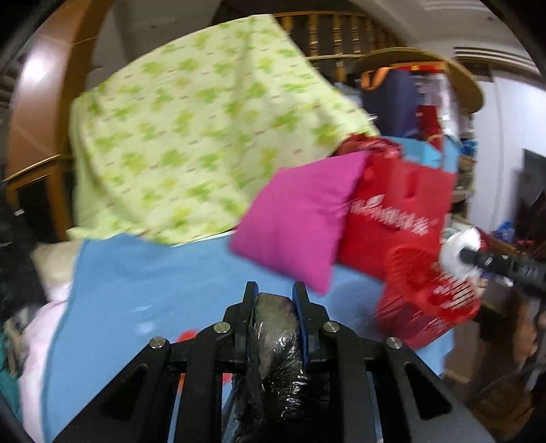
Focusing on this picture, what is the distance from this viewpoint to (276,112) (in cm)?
75.7

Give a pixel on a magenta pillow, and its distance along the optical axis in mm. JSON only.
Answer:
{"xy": [300, 218], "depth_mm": 507}

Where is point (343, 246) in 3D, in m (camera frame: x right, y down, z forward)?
(0.205, 0.035, 0.579)

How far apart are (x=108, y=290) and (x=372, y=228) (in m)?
0.744

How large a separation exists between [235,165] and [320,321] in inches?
38.22

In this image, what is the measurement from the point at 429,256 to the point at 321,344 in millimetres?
484

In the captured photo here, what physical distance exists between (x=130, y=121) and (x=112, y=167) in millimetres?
249

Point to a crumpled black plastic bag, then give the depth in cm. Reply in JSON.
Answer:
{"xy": [276, 358], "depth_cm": 7.9}

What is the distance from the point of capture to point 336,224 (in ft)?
1.609

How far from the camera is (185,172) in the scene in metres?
0.923

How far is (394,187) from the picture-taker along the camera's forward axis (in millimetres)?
452

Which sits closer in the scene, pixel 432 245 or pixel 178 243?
pixel 432 245

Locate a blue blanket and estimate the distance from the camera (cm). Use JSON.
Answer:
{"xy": [143, 272], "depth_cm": 52.6}

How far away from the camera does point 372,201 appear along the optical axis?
50.5 centimetres

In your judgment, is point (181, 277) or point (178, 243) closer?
point (181, 277)

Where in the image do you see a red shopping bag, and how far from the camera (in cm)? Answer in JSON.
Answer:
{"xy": [396, 218], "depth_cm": 45.7}

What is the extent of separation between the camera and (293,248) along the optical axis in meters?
0.501

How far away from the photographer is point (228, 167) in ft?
3.237

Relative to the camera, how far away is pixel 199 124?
90.0 centimetres

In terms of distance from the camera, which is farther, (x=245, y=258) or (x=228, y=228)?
(x=228, y=228)

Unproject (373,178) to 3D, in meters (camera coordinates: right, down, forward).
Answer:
(0.271, -0.148, 0.498)
